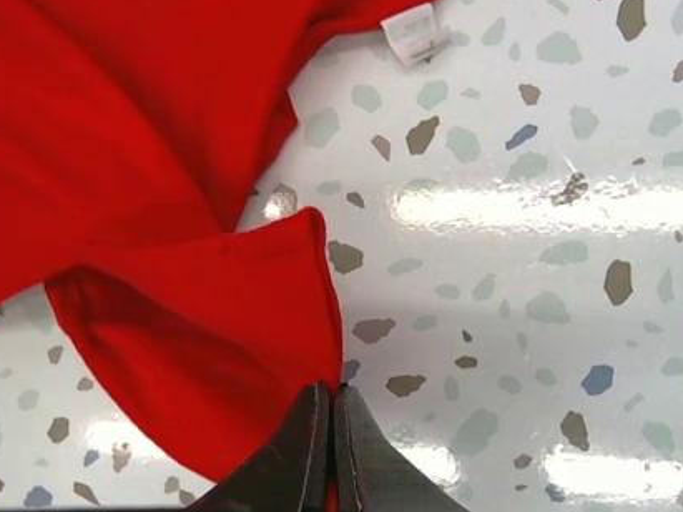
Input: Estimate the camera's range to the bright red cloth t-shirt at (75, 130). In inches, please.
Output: 13.0 inches.
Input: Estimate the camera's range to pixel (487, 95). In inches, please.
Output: 12.4 inches.
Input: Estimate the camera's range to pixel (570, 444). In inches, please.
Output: 11.7 inches.
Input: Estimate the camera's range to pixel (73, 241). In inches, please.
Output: 12.9 inches.
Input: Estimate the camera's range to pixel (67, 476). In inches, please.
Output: 13.8 inches.
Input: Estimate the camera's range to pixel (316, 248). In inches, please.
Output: 5.6 inches.
